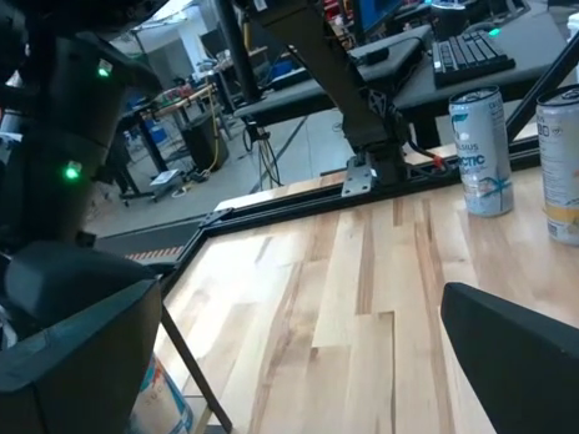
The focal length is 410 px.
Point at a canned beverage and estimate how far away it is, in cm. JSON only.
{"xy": [477, 105], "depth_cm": 46.5}
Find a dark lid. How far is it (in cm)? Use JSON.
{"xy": [574, 94], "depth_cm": 38.2}
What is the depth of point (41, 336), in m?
0.073
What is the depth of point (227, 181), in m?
4.097
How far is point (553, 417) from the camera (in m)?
0.071
